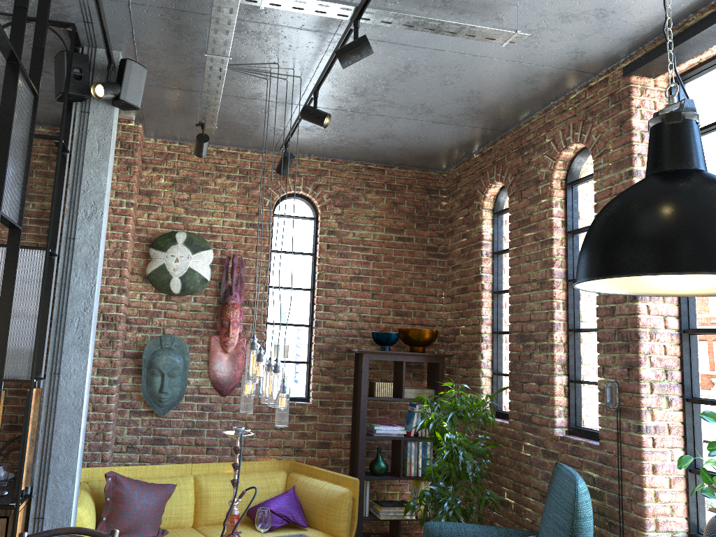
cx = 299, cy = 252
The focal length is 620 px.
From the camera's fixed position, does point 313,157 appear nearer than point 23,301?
No

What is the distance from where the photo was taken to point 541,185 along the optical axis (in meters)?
4.06

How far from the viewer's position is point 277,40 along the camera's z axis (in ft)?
11.2

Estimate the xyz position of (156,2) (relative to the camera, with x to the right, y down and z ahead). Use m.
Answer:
(-0.72, -1.25, 3.08)

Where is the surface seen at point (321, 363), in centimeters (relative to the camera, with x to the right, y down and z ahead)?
(18, 92, 513)

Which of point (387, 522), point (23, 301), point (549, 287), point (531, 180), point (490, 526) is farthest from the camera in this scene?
point (387, 522)

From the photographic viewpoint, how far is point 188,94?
4204mm

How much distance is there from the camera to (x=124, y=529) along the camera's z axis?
386 centimetres

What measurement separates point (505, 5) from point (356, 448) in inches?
134

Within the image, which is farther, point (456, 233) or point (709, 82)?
point (456, 233)

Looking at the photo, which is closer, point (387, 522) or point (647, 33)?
point (647, 33)

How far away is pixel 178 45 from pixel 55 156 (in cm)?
195

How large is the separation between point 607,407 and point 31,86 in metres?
3.24

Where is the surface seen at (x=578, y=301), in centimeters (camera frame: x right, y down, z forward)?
(173, 30, 383)

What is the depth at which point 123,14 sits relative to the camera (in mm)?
3213

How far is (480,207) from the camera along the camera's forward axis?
4.88 meters

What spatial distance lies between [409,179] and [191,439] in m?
2.89

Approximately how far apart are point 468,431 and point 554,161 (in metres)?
2.16

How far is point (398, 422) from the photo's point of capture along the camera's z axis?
519 centimetres

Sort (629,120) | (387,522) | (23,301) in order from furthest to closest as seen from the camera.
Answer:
(387,522) → (629,120) → (23,301)

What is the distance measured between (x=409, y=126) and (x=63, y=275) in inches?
104

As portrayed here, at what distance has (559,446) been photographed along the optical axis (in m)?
3.66

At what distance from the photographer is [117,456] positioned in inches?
186
